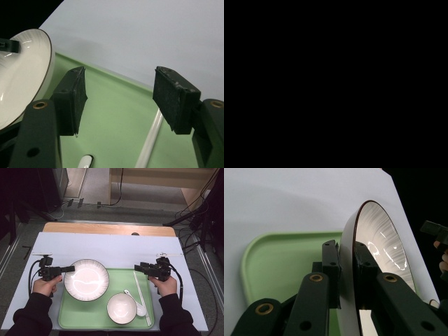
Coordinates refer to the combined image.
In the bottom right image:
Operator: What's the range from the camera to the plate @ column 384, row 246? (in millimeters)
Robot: roughly 202 mm
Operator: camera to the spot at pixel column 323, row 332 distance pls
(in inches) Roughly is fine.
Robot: roughly 2 in
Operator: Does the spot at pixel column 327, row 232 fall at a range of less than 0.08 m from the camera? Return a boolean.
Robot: false
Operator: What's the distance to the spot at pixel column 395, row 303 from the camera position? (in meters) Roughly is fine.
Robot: roughly 0.06 m
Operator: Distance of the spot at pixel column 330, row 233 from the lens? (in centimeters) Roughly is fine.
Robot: roughly 21 cm
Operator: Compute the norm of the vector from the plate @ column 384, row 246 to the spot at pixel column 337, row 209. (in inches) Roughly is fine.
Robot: roughly 4 in
